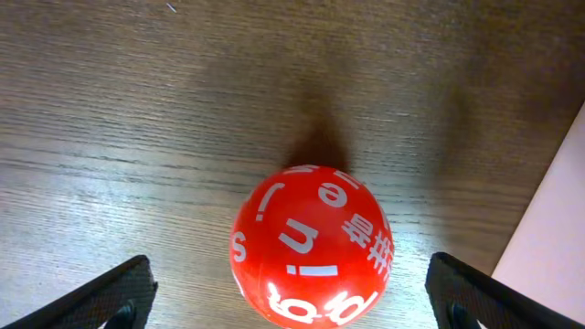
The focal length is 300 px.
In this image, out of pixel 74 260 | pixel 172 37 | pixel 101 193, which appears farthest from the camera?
pixel 74 260

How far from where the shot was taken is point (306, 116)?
0.135m

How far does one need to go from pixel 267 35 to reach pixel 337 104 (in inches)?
1.64

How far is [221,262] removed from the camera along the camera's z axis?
0.176 meters

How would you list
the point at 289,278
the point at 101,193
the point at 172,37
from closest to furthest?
the point at 289,278, the point at 172,37, the point at 101,193

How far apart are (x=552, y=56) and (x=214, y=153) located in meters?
0.151

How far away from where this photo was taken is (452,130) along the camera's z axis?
5.27 inches

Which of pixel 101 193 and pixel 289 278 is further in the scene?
pixel 101 193

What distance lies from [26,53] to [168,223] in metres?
0.101

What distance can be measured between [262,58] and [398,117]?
0.065 m

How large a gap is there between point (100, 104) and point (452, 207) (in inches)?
7.06

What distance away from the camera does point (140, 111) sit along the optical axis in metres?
0.138

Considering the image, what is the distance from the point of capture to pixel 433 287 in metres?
0.093

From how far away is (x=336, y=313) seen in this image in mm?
98

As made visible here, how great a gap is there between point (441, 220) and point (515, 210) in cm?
3.6

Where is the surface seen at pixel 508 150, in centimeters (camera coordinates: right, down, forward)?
(9.9, -0.7, 13.6)

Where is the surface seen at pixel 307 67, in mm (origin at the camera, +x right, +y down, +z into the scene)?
(6, -42, 126)

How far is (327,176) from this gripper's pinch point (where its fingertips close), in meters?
0.035

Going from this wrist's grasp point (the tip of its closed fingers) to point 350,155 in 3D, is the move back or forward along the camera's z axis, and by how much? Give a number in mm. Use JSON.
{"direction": "forward", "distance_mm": 47}

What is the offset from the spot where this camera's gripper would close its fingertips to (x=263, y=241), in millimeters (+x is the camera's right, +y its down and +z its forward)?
(-9, -8, 3)

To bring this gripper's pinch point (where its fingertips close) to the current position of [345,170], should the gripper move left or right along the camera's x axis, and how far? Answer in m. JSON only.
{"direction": "right", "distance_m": 0.026}

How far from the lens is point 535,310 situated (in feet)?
0.194

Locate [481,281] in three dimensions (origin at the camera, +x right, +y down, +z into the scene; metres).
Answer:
(0.046, 0.028, 0.072)

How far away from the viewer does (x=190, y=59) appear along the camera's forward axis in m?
0.127

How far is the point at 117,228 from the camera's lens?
0.169 metres

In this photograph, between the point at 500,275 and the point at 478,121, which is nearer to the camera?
the point at 478,121
